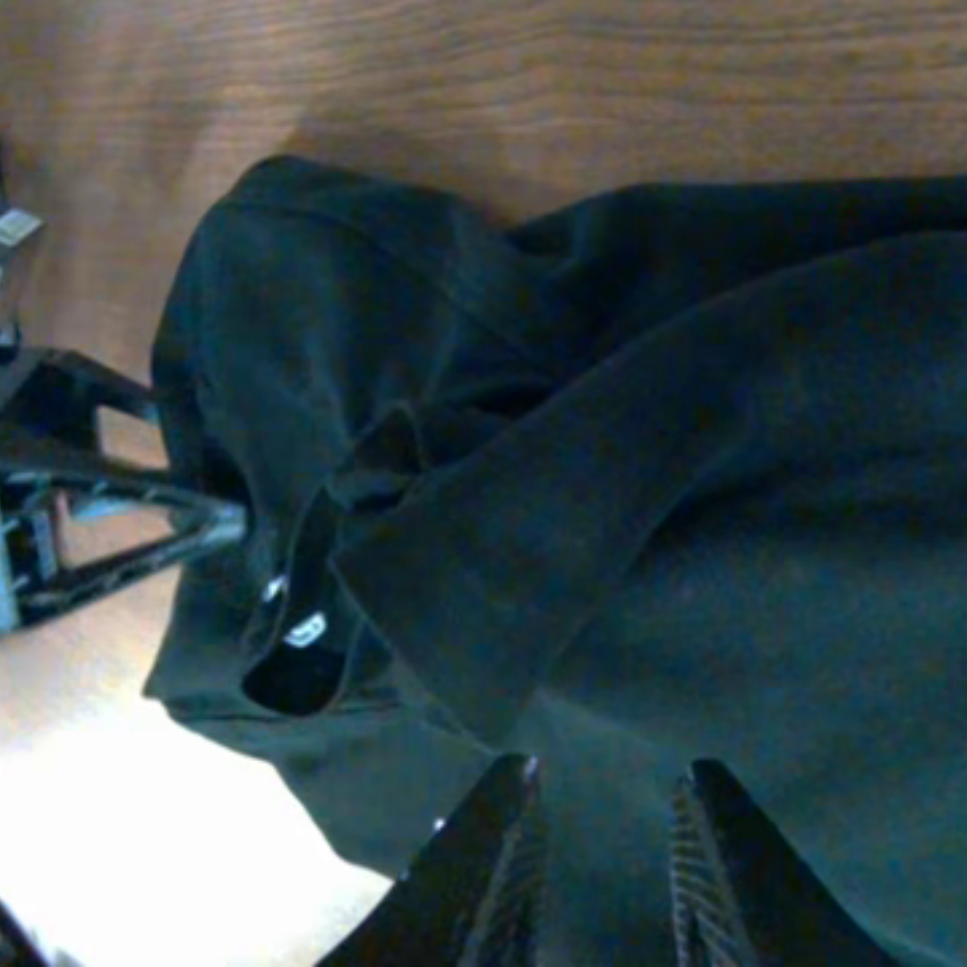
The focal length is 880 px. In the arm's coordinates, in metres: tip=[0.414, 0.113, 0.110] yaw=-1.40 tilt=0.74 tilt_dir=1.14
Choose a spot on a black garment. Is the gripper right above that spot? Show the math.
Black garment: at (909, 492)
Spot straight below the gripper: (930, 629)
Gap right in the picture ≈ -0.005 m
Gap up in the picture ≈ 0.029 m
Picture right, in the arm's axes = (cos(yaw), sin(yaw)) = (cos(-1.40), sin(-1.40)) = (0.170, -0.985)
Picture up, in the arm's axes = (-sin(yaw), cos(yaw)) = (0.985, 0.170)
Move = gap right · picture right + gap up · picture up = -0.005 · (0.170, -0.985) + 0.029 · (0.985, 0.170) = (0.028, 0.010) m
Goal = tip + move = (0.414, 0.113) + (0.028, 0.010) = (0.442, 0.123) m
Distance to move = √(0.028² + 0.010²) = 0.030 m
Lined up (within 0.02 m)? 0.030 ≥ 0.02, so no
